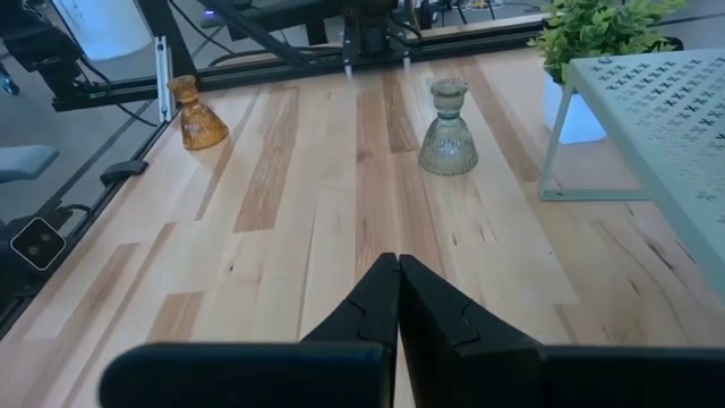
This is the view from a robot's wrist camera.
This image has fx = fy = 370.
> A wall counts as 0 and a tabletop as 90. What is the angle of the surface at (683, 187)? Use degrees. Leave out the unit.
89
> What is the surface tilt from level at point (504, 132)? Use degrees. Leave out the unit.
0
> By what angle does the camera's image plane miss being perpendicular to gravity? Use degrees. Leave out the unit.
49
